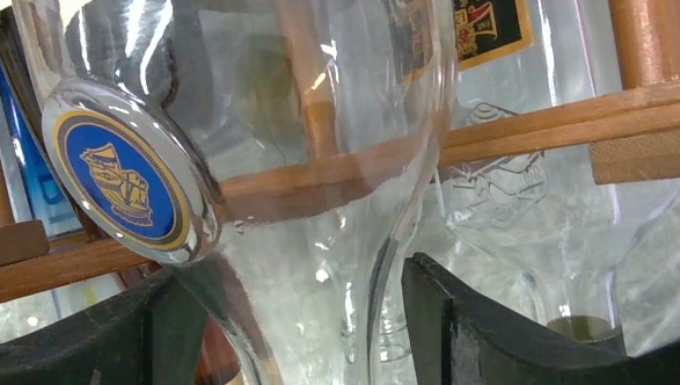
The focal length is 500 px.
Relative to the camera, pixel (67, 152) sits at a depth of 0.086 m.
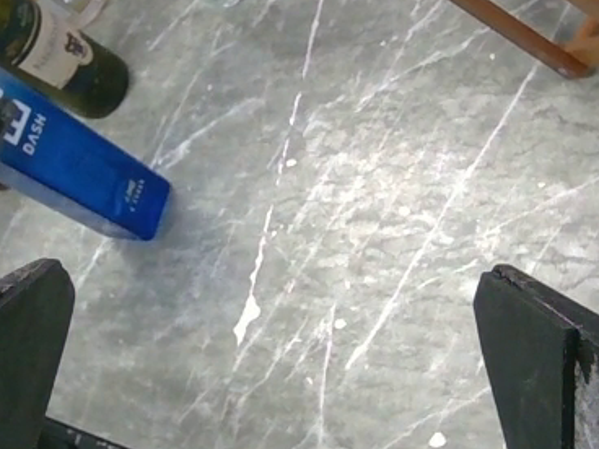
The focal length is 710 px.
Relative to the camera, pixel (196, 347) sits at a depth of 0.578 m.
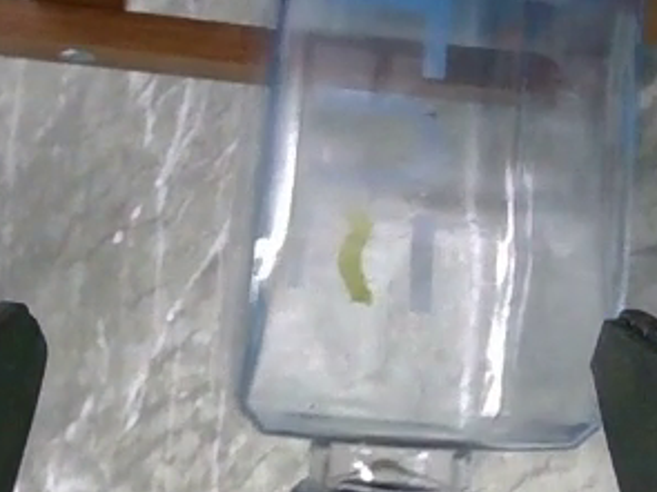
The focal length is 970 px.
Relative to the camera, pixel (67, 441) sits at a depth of 0.320 m.
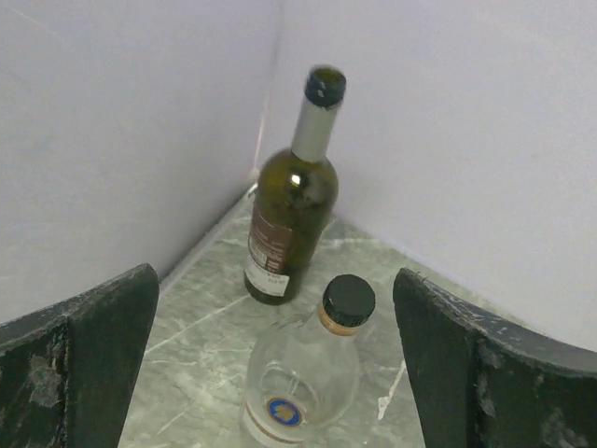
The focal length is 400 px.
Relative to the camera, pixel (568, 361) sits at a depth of 0.064 m.
